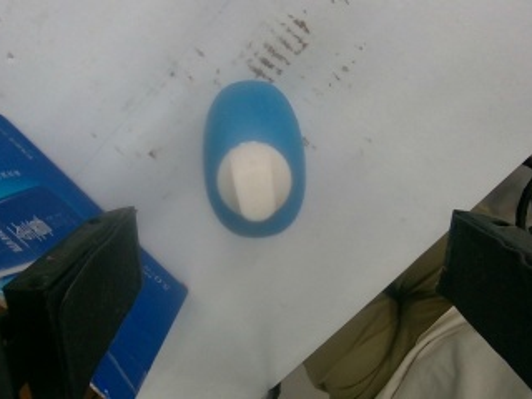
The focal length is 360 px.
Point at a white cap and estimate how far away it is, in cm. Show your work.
Location: (253, 172)
Opposite edges: (228, 206), (279, 154)
Size in the image = √((279 - 228)² + (206 - 154)²) = 73 px
True size ≈ 3.2 cm
Distance = focal length · true size / size in the image = 360 · 3.2 / 73 = 15.8 cm
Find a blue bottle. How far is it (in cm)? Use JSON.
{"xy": [253, 143], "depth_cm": 15.9}
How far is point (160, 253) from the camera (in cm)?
36.0
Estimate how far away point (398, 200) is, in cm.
35.2
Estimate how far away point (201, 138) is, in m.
0.342
